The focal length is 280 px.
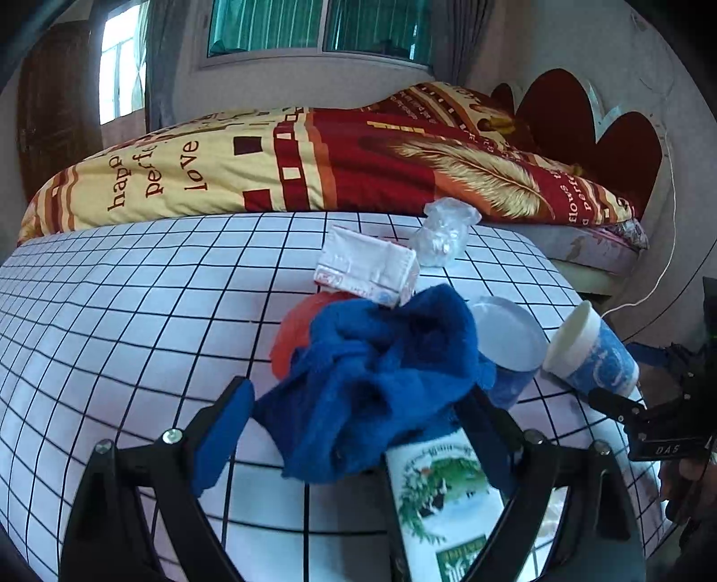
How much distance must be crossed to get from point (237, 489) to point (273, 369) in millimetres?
79

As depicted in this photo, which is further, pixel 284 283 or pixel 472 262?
pixel 472 262

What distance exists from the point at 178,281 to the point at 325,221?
0.202 metres

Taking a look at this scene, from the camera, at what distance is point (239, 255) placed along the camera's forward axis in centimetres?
28.3

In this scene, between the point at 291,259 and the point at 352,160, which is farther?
the point at 352,160

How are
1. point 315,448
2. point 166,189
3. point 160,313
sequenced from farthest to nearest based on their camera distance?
point 166,189 > point 160,313 > point 315,448

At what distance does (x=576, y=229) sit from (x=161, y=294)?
2.547 ft

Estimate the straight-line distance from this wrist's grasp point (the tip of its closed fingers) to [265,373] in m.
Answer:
0.079

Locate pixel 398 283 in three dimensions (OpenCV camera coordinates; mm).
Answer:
(24, -11, 136)

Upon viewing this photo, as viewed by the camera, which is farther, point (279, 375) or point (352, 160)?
point (352, 160)

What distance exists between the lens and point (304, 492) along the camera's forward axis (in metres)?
0.124

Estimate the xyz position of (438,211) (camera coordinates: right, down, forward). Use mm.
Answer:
(94, -100, 270)

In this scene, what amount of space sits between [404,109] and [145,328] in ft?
4.886

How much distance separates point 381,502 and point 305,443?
82mm

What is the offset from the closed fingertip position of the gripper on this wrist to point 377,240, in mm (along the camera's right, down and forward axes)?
(15, -70, 13)

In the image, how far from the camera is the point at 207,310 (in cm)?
22.0

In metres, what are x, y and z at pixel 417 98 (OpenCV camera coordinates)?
(0.357, -1.104, 1.117)

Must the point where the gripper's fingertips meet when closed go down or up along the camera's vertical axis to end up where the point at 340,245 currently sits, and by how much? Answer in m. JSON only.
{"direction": "up", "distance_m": 0.067}

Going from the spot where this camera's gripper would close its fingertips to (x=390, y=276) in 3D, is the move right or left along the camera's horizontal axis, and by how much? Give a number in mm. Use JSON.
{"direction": "right", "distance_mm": 20}

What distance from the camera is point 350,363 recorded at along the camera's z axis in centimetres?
9.0

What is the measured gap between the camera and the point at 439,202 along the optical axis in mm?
272

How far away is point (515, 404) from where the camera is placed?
0.171 metres

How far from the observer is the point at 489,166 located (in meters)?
0.417

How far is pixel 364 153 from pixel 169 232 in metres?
0.313

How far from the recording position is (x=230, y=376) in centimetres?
17.6

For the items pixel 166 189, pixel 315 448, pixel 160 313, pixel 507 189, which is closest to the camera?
pixel 315 448

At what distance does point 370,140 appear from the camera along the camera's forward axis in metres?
0.403
